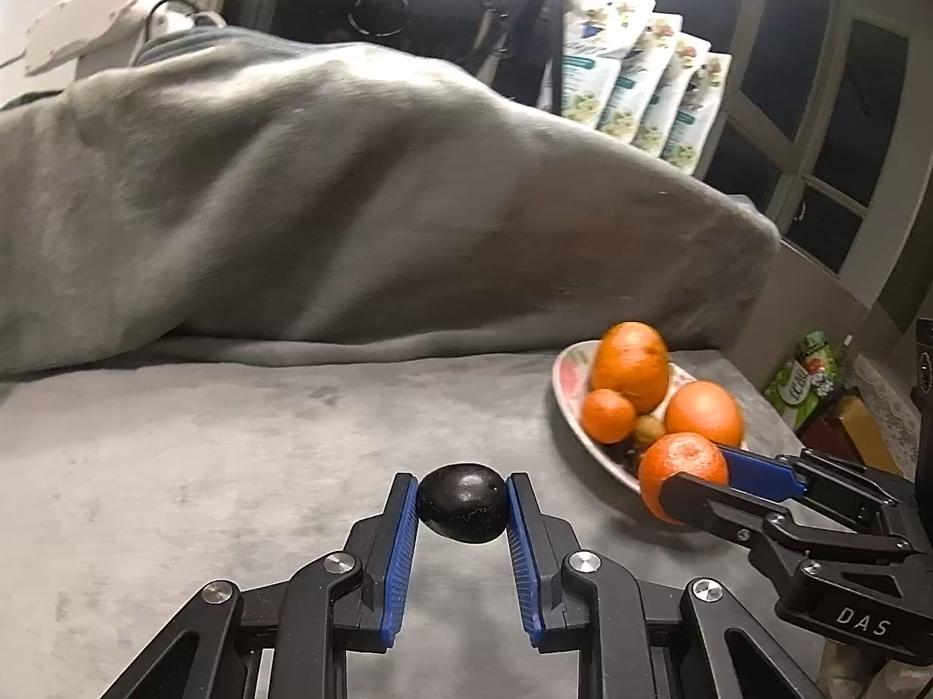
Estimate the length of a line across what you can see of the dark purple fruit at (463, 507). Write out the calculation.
Actual size ≈ 2.3 cm
Opposite edges: (463, 463), (463, 543)
Size in pixels = 543 − 463 = 80 px
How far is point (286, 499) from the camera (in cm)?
19.0
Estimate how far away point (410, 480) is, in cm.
11.5
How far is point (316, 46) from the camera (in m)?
0.18
